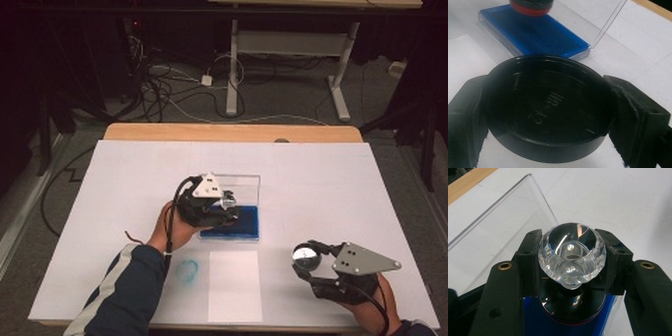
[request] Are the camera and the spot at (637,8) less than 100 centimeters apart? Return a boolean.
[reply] True
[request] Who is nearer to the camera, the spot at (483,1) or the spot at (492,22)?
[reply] spot at (492,22)
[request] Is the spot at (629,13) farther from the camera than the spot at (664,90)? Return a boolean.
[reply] True
